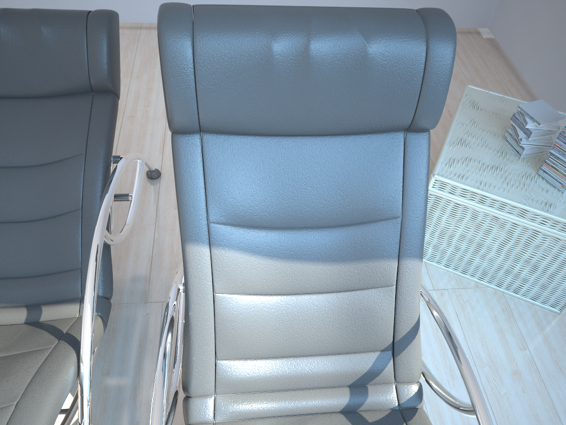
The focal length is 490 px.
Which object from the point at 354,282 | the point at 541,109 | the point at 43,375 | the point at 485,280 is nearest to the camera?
the point at 43,375

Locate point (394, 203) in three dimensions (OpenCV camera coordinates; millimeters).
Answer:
(310, -24, 1363)

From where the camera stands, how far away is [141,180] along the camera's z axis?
2108mm

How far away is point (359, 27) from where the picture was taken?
118 centimetres

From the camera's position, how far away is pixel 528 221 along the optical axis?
189 centimetres

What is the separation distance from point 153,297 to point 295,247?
0.94m

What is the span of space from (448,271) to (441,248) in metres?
0.14

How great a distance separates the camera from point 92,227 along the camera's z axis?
1675mm

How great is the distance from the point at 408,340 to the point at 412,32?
0.85 metres

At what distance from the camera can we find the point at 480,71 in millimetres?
3450

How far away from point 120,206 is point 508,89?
103 inches

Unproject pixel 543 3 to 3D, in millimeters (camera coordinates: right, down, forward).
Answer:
(1666, -1340, 3140)

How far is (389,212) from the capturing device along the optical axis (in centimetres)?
137

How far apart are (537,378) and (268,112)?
1.54 metres

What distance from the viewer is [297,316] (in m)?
1.42

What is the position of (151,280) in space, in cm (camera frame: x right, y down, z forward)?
(-57, 29, 213)

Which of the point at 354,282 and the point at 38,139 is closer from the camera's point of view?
the point at 354,282

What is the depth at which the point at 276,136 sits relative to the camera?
4.39ft

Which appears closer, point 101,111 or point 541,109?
point 101,111

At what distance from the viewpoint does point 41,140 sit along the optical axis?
1.75m

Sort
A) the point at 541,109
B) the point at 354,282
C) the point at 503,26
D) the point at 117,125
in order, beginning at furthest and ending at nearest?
the point at 503,26
the point at 117,125
the point at 541,109
the point at 354,282

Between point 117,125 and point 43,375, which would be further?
point 117,125

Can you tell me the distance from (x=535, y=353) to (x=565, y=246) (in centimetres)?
46
